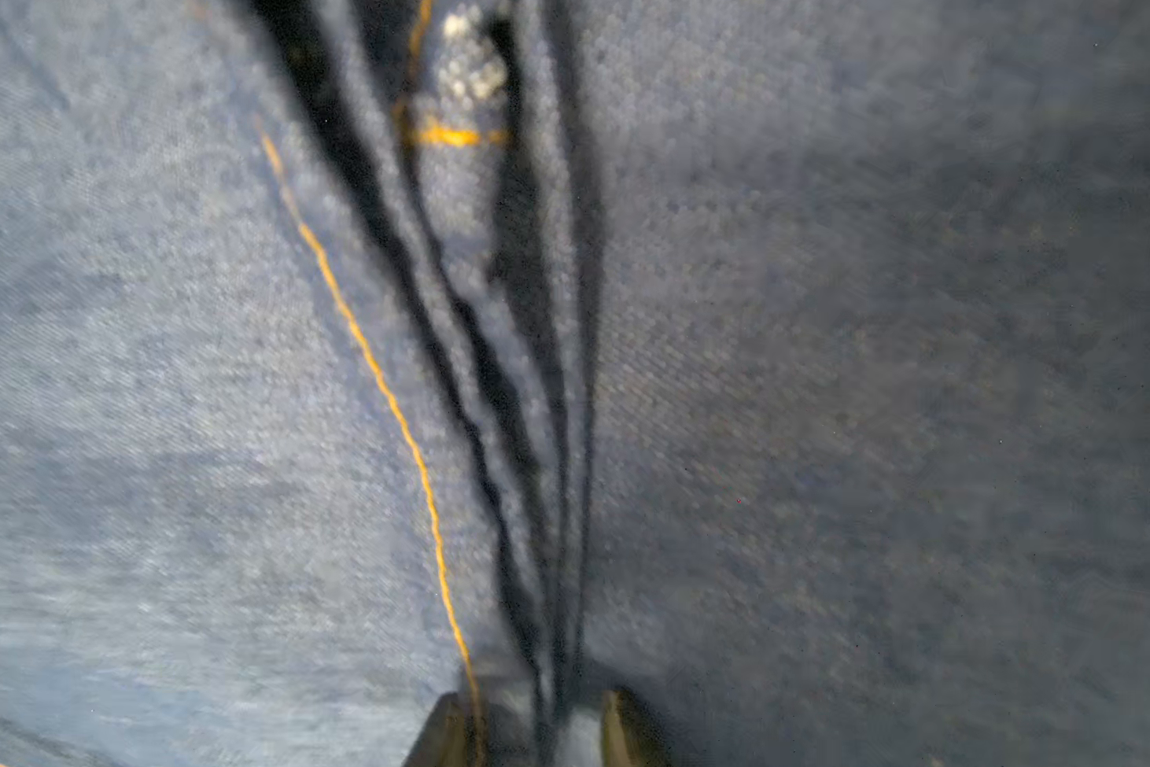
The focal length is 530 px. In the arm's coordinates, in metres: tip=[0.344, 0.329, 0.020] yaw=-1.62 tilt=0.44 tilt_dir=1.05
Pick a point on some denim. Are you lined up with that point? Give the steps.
Denim: at (819, 272)
Where the gripper would land: (531, 723)
Gap right in the image: about 0.036 m
Gap up in the image: about 0.073 m
Image right, in the arm's axes = (cos(yaw), sin(yaw)) = (cos(-1.62), sin(-1.62)) = (-0.049, -0.999)
Image up, in the arm's axes = (-sin(yaw), cos(yaw)) = (0.999, -0.049)
Move = gap right * image right + gap up * image up = 0.036 * (-0.049, -0.999) + 0.073 * (0.999, -0.049) = (0.071, -0.040) m
New position = tip + move = (0.344, 0.329) + (0.071, -0.040) = (0.415, 0.289) m
Length of the move = sqrt(0.071^2 + (-0.040)^2) = 0.081 m
Lined up (within 0.02 m)? 0.081 >= 0.02, so no
